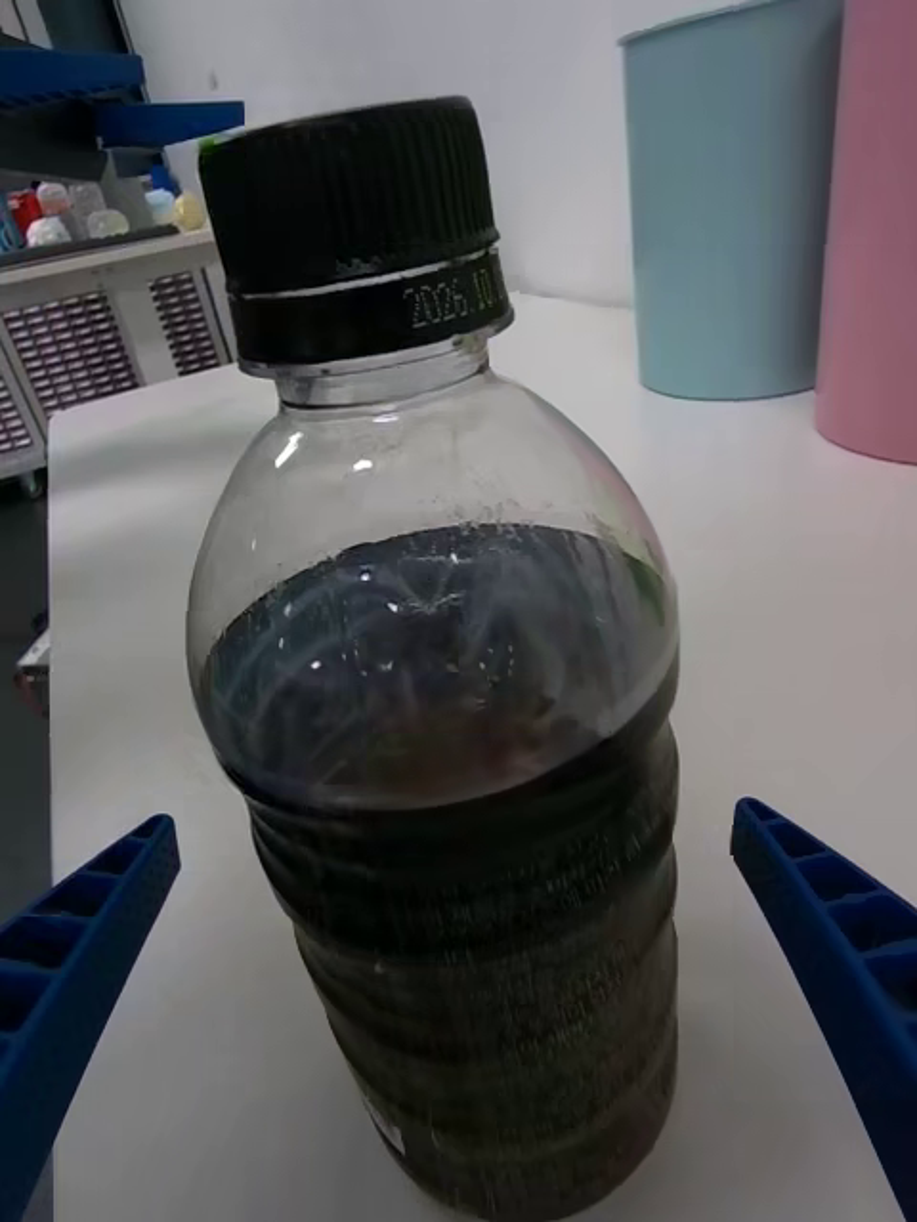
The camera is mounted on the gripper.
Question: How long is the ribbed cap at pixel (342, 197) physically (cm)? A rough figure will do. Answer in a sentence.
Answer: In real life, the ribbed cap at pixel (342, 197) is about 3 cm long.

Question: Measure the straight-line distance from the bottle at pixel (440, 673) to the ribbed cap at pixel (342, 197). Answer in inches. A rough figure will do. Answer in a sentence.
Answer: The direct distance between the bottle at pixel (440, 673) and the ribbed cap at pixel (342, 197) works out to 2 in.

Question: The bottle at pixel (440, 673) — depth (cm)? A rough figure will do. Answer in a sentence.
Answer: The distance between the lens and the bottle at pixel (440, 673) is 8 cm.

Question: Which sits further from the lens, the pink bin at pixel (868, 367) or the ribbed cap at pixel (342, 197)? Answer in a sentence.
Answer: Of the two, the ribbed cap at pixel (342, 197) and the pink bin at pixel (868, 367), the farther is the pink bin.

